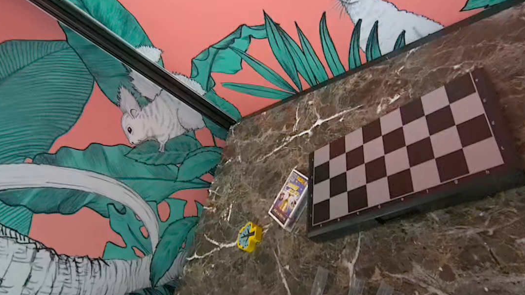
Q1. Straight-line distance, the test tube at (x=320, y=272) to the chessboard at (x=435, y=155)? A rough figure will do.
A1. 0.21 metres

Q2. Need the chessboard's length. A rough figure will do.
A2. 0.27 metres

